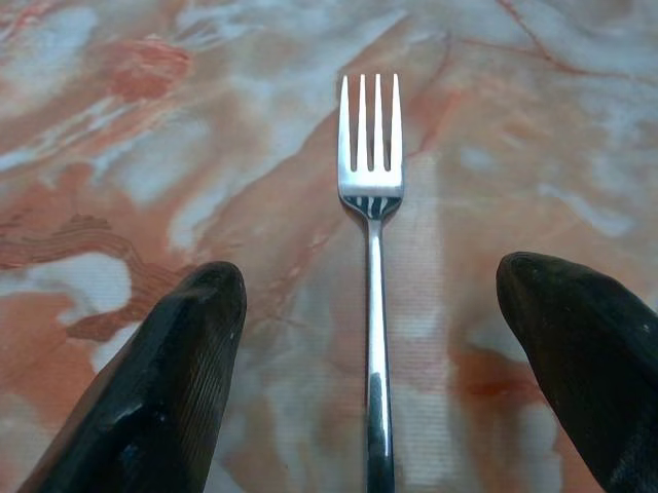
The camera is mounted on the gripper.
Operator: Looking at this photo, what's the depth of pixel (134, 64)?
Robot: 19.1cm
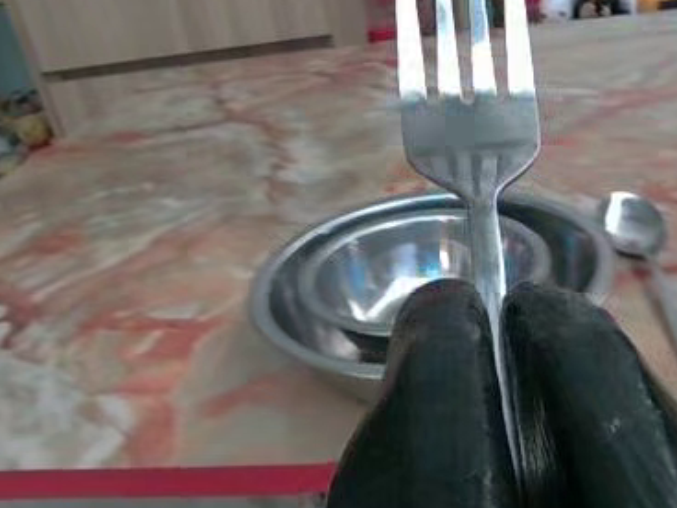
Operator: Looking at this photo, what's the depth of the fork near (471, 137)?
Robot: 12.5cm
